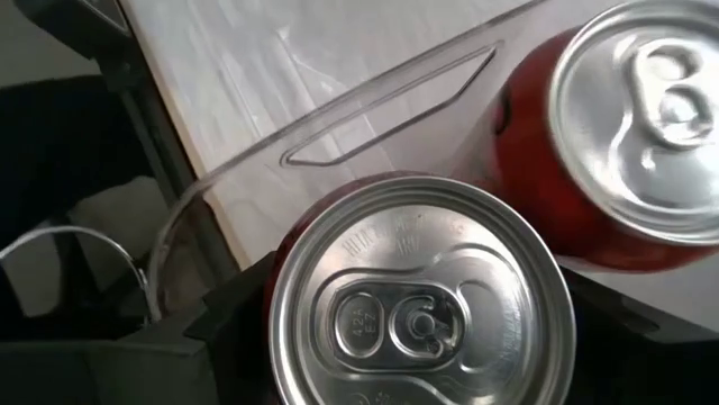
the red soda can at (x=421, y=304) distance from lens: 7.3 cm.
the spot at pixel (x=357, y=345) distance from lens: 7.2 cm.
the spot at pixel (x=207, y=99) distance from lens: 21.6 cm.
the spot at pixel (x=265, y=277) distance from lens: 8.6 cm.
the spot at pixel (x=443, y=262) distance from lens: 7.5 cm.
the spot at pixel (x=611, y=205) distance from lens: 7.8 cm.
